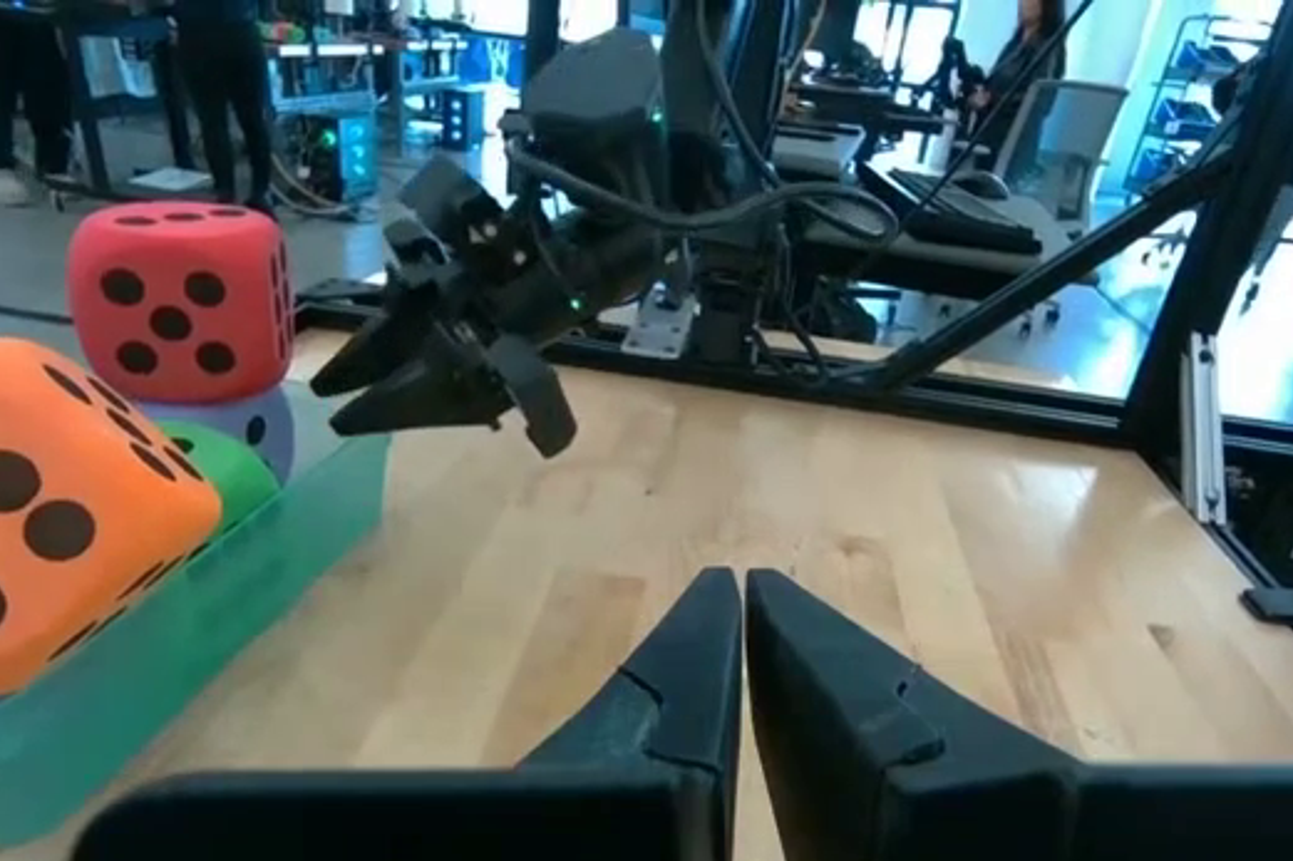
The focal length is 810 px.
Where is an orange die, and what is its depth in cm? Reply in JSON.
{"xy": [3, 537], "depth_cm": 22.5}
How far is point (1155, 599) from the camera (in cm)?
48.4
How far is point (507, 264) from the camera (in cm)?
37.7
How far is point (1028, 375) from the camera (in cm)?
77.9
